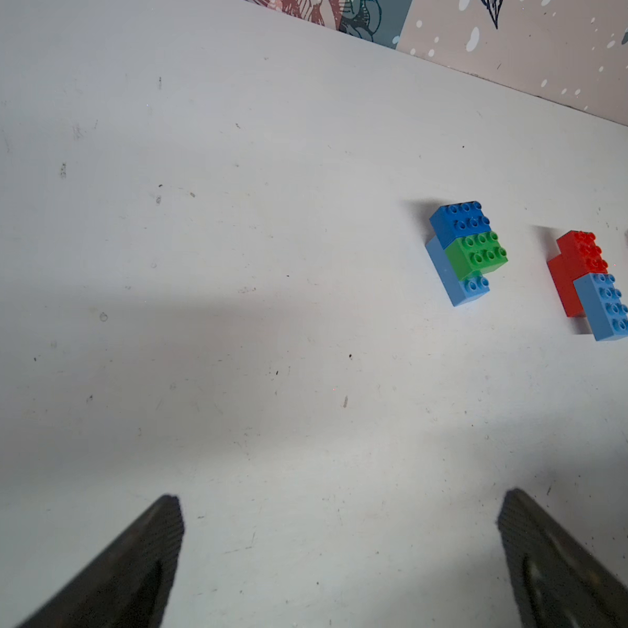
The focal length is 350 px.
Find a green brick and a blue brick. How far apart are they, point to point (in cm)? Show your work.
Green brick: at (477, 256), depth ≈ 30.9 cm
Blue brick: at (606, 312), depth ≈ 34.6 cm
Difference in the image plane ≈ 14.9 cm
Depth difference = 34.6 − 30.9 = 3.7 cm
Distance = √(difference in the image plane² + depth difference²) = √(14.9² + 3.7²) = 15.4 cm
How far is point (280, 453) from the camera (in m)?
0.230
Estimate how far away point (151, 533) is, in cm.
8.1
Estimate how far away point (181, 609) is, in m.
0.185
